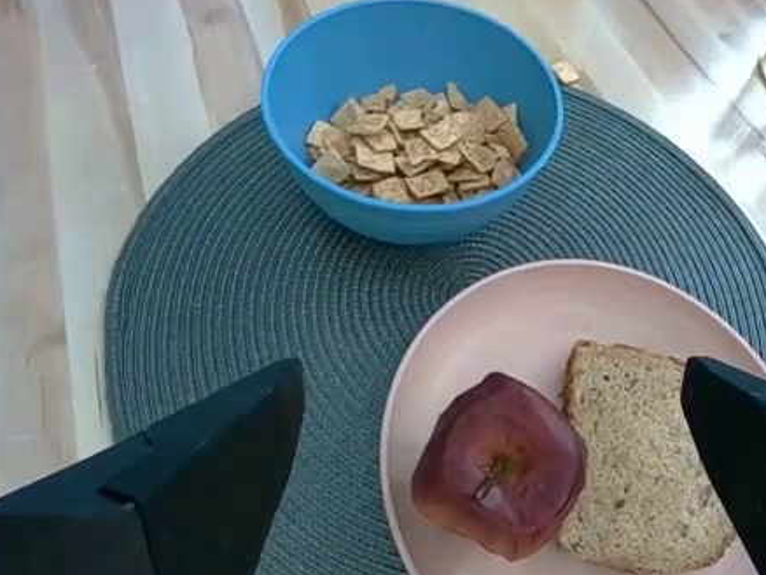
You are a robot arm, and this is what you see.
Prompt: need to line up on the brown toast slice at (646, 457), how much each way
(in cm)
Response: The alignment correction needed for the brown toast slice at (646, 457) in the gripper's own frame is 7.5 cm to the right and 10.3 cm down.

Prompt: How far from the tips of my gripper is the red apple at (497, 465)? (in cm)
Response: The Euclidean distance from the gripper fingertips to the red apple at (497, 465) is 9.4 cm.

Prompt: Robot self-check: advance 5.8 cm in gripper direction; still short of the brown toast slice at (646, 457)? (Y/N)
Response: Y

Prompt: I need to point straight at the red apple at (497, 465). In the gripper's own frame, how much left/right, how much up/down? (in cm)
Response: Aligning the claw with the red apple at (497, 465) in the tool frame takes 0.3 cm to the right and 6.8 cm down.

